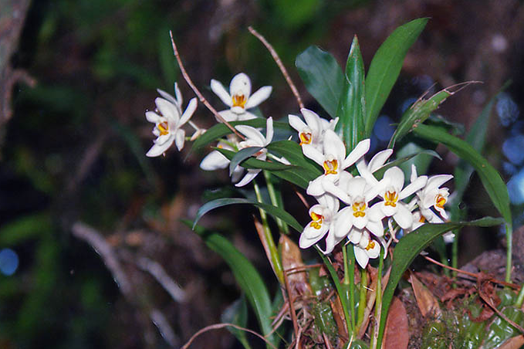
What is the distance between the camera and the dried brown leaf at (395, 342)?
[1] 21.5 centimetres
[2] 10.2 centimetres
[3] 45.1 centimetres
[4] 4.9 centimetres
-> 3
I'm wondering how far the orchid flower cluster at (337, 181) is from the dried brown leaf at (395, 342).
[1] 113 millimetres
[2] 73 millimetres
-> 1
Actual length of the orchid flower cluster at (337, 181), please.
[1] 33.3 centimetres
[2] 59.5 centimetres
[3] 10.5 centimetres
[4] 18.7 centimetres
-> 4
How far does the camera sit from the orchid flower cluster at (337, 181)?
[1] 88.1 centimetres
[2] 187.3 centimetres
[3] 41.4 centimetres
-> 3
